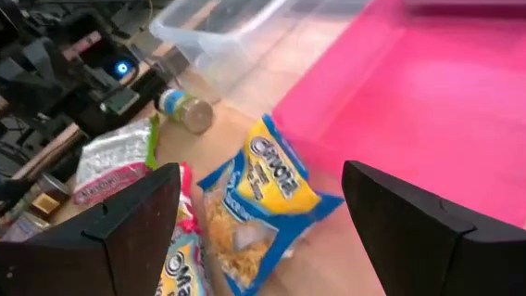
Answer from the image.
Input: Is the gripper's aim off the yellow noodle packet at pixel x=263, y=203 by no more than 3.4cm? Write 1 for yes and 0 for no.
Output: 0
